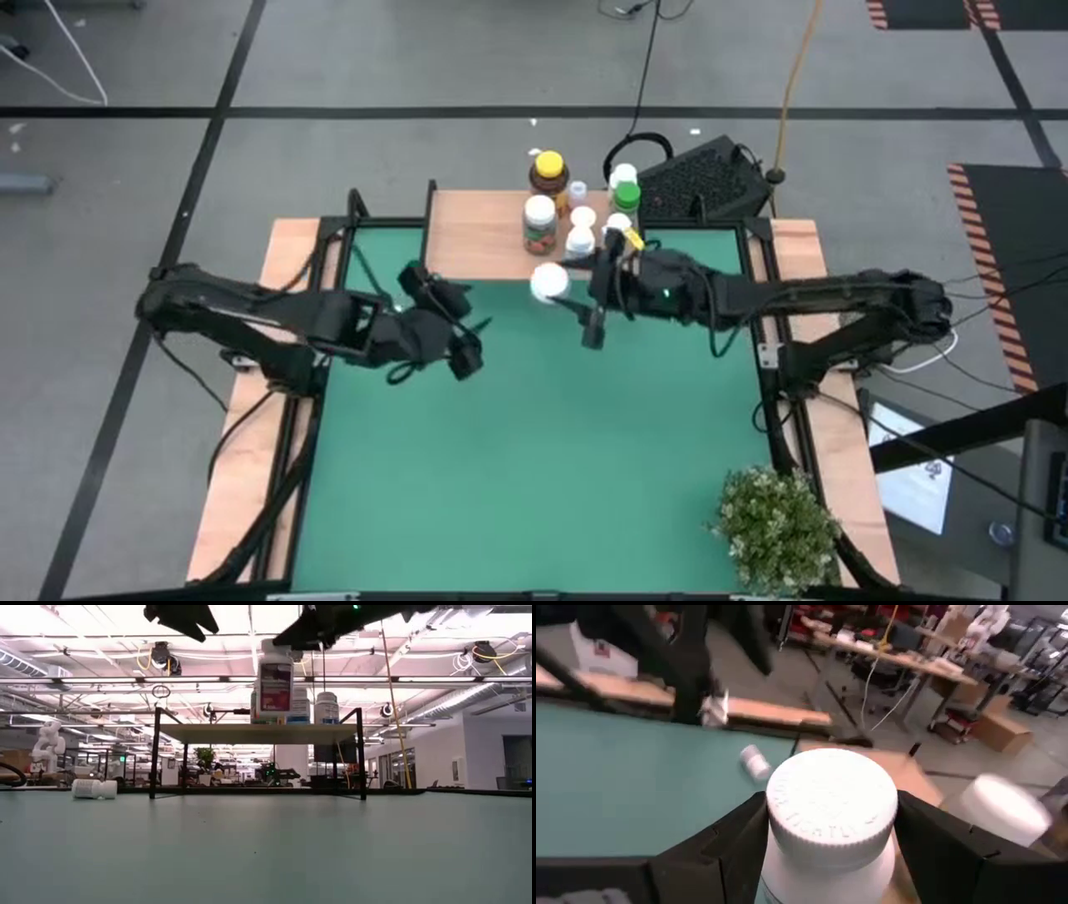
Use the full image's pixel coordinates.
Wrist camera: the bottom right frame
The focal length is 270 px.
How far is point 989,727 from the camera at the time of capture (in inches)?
135.64

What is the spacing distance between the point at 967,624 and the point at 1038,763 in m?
2.108

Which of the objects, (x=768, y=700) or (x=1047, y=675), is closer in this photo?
(x=768, y=700)

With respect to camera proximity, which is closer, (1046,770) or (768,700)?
(768,700)

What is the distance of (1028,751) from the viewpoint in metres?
3.828

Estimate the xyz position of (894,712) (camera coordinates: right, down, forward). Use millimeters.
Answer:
(1153, -559, 3399)

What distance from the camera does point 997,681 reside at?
3.176 metres

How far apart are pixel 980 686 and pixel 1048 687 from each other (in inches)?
89.71

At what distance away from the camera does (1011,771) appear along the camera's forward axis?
3128 mm

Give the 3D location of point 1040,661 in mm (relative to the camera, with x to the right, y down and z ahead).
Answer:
(3593, -1437, 4040)

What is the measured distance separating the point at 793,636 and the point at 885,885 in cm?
452.0

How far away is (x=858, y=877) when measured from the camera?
0.336 ft

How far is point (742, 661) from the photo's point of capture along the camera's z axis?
3.327 metres

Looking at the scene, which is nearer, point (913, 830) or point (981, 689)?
point (913, 830)

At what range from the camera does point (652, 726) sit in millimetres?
515

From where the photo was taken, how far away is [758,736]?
60.2 cm

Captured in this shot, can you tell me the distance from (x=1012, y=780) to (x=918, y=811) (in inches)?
143.11
